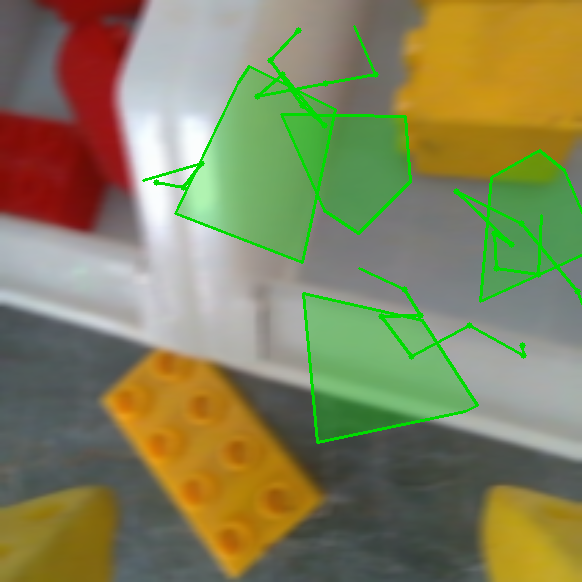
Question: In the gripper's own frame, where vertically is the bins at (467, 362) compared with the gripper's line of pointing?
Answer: 19 mm up

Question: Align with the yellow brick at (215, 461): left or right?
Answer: left

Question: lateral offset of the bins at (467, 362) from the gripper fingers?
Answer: 33 mm to the right

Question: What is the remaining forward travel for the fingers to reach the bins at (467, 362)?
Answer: ~21 mm

